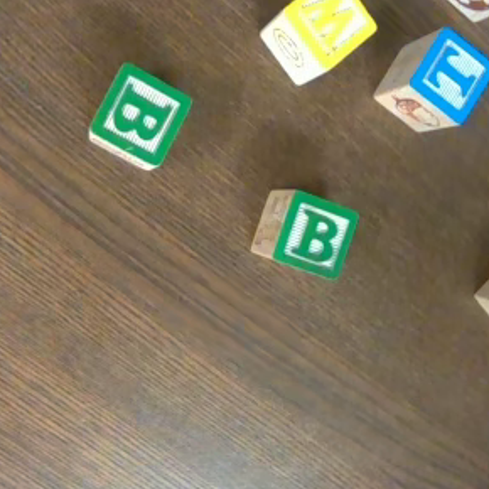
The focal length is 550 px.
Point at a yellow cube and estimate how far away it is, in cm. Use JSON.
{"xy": [321, 24], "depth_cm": 21.6}
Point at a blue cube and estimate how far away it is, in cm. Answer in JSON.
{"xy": [439, 78], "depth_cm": 22.5}
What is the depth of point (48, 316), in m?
0.233
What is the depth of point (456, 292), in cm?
26.7
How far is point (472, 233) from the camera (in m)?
0.267
